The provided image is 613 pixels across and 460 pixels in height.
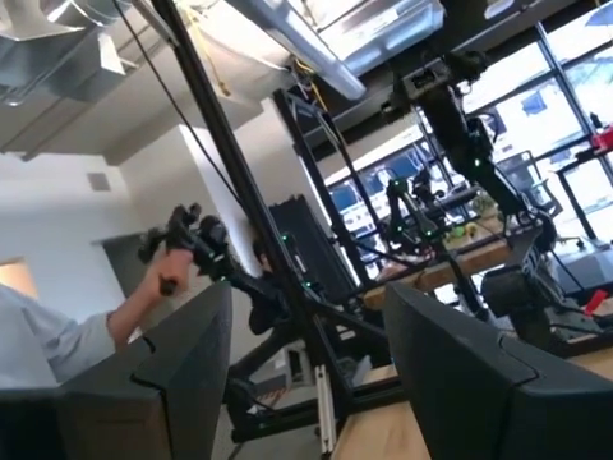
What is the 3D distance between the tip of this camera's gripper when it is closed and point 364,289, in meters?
1.994

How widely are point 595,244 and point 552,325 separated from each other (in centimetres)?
396.8

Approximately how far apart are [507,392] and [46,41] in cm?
260.0

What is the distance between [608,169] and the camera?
13.702 feet

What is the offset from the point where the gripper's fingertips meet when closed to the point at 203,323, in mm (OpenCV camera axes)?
(-22, 0, -32)

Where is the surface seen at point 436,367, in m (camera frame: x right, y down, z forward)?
(0.025, 0.026, 0.082)

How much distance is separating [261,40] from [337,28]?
2.467 feet

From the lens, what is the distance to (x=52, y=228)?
376.9cm

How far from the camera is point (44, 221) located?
3.715m

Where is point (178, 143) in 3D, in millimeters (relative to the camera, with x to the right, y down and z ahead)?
(-1382, -927, 4380)

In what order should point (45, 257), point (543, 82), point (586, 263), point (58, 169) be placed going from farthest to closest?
1. point (543, 82)
2. point (58, 169)
3. point (45, 257)
4. point (586, 263)

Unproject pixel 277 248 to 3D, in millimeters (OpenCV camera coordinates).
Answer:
(-57, 35, 801)

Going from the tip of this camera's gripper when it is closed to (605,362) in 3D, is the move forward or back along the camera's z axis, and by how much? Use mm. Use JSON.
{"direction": "forward", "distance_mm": 514}

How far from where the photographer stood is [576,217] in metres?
4.283

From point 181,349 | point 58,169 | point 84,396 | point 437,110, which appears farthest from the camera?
point 58,169

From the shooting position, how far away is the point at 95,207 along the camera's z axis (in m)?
4.230

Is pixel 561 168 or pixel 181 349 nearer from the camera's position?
pixel 181 349

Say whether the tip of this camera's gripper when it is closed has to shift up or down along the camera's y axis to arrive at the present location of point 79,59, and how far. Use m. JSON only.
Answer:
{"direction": "up", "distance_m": 1.018}

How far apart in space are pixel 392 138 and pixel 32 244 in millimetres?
3723

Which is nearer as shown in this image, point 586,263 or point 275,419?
point 275,419

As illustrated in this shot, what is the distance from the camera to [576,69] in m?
4.260

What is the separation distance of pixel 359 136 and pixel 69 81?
10.016ft

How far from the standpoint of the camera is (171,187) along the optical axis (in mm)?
4411

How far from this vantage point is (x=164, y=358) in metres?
0.064

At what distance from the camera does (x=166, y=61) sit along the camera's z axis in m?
3.369

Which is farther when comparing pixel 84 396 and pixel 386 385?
pixel 386 385

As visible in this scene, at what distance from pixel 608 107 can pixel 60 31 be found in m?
4.712
